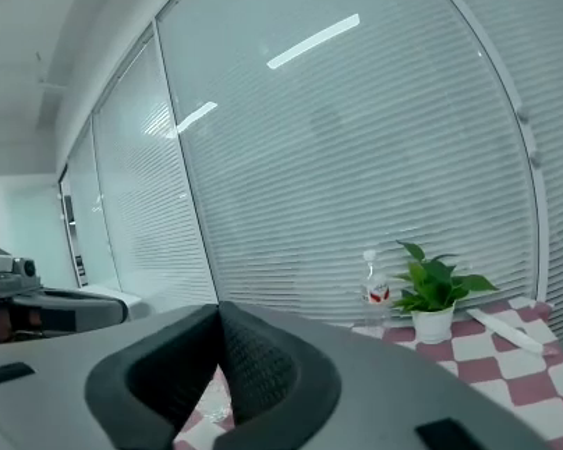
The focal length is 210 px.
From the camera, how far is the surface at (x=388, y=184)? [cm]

56.8

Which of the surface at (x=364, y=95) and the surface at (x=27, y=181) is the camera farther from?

surface at (x=27, y=181)

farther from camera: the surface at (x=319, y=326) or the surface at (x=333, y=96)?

surface at (x=333, y=96)

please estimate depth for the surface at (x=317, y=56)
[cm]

54.8

